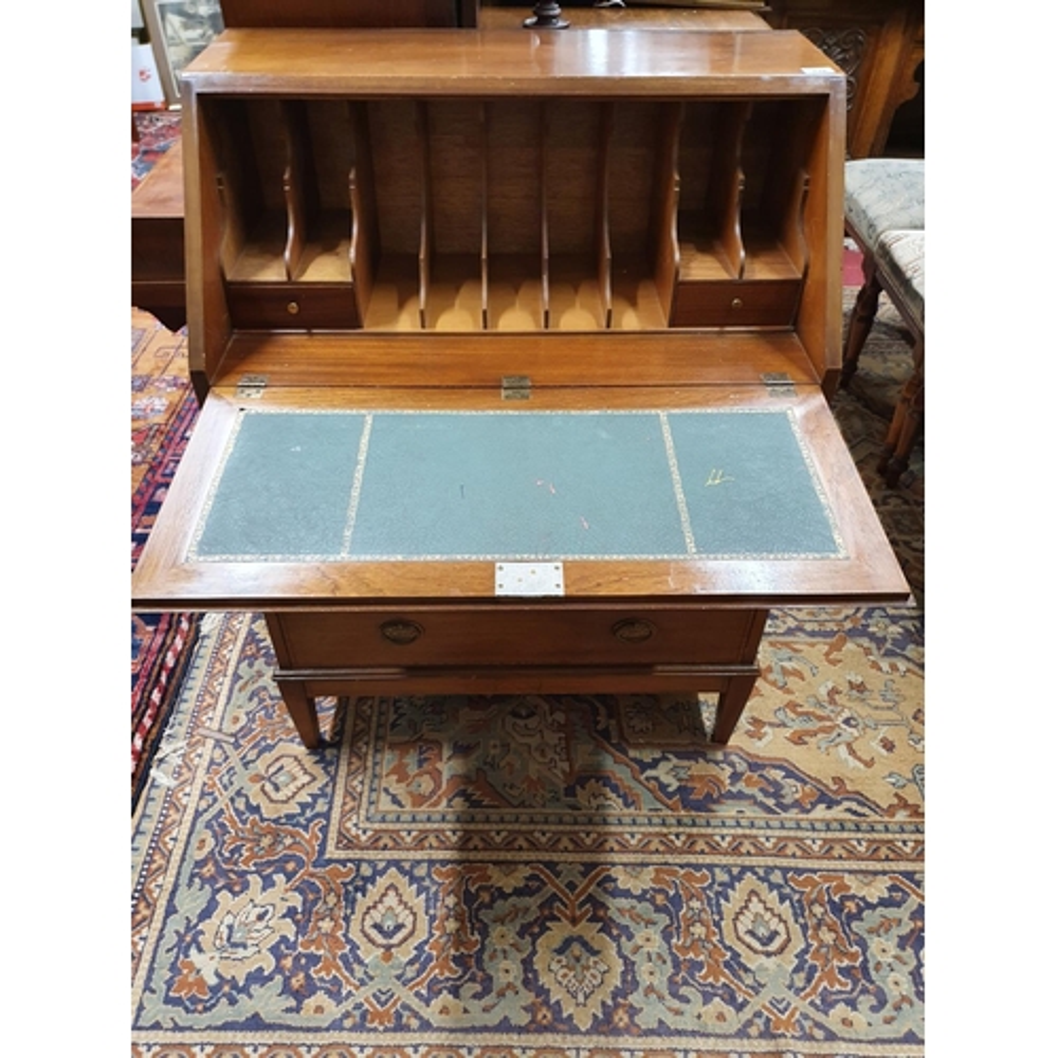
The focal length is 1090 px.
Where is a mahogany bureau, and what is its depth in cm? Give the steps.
Location: (513, 360)
Edges: (189, 271), (849, 462)
Apparent size = √((849 - 189)² + (462 - 271)²) = 687 px
Actual size ≈ 79.3 cm
Depth = focal length × actual size / apparent size = 1090 × 79.3 / 687 = 125.8 cm
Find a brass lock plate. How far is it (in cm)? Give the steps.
Location: (530, 578)
Edges: (496, 578), (563, 578)
Apparent size = 563 - 496 = 67 px
Actual size ≈ 6.6 cm
Depth = focal length × actual size / apparent size = 1090 × 6.6 / 67 = 107.4 cm
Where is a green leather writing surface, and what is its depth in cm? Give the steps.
Location: (515, 487)
Edges: (216, 487), (819, 487)
Apparent size = 819 - 216 = 603 px
Actual size ≈ 63.1 cm
Depth = focal length × actual size / apparent size = 1090 × 63.1 / 603 = 114.1 cm
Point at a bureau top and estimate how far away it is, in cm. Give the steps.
Location: (506, 62)
Edges: (195, 62), (843, 75)
Apparent size = √((843 - 195)² + (75 - 62)²) = 648 px
Actual size ≈ 73.2 cm
Depth = focal length × actual size / apparent size = 1090 × 73.2 / 648 = 123.1 cm
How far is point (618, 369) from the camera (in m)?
1.277
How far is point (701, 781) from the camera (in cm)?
151.6
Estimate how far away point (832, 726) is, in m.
1.586
